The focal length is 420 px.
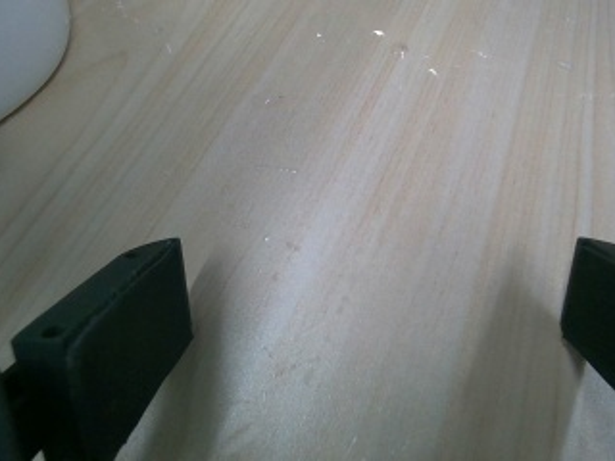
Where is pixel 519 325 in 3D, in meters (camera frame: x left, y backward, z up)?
(-0.051, -0.096, -0.023)

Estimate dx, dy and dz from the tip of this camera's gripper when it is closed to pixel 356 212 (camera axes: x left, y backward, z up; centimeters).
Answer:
(0.4, 0.0, 1.3)

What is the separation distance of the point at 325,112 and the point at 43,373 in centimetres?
10.1

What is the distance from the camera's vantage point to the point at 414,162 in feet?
0.39

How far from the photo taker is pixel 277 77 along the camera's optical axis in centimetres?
13.7

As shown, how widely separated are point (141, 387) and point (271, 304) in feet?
0.12

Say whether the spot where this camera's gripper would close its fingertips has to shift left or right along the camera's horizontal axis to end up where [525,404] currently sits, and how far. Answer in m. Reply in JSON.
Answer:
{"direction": "right", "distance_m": 0.031}

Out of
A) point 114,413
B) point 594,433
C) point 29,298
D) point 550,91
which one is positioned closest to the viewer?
point 114,413

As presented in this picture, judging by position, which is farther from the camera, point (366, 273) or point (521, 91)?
point (521, 91)

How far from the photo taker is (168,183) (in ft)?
0.39

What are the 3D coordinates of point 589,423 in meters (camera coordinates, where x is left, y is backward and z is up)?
(-0.061, -0.086, -0.042)

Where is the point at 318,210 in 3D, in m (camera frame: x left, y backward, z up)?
(-0.003, -0.114, 0.005)

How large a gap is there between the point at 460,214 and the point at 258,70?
8.1cm

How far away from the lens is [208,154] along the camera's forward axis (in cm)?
12.4

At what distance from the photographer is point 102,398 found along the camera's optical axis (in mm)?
61

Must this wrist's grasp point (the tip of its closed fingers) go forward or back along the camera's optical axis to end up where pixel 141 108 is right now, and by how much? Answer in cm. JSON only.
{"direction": "forward", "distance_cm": 2.1}

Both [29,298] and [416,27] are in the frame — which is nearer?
[29,298]

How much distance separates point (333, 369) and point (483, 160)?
0.07m

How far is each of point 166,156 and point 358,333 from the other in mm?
75

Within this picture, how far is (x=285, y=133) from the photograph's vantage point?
0.13 metres

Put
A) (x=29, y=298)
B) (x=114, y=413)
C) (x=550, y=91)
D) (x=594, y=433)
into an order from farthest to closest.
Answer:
(x=550, y=91) > (x=29, y=298) > (x=594, y=433) > (x=114, y=413)

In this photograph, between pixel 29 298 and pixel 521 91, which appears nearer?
pixel 29 298

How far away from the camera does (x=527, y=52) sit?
138 mm

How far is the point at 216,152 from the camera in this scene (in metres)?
0.12

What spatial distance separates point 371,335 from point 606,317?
0.05m

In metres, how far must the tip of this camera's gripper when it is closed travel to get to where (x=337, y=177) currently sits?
0.03

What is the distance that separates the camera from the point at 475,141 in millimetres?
122
